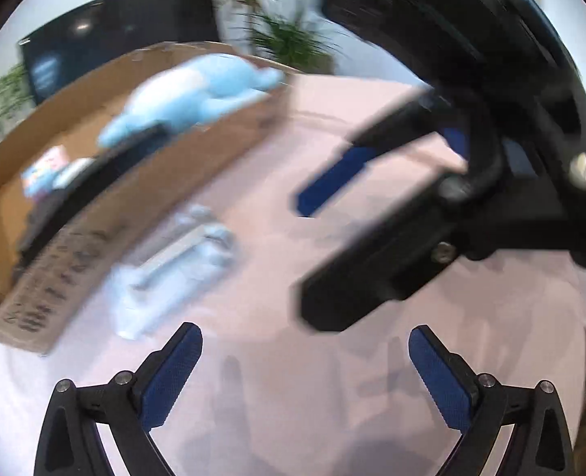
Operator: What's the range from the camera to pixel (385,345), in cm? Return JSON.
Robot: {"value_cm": 11.9}
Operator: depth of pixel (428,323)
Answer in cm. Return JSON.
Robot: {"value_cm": 12.3}
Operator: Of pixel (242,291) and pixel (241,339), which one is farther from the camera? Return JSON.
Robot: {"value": "pixel (242,291)"}
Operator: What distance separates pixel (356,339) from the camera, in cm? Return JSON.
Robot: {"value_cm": 12.4}
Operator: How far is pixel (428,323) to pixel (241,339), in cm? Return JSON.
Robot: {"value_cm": 10.7}
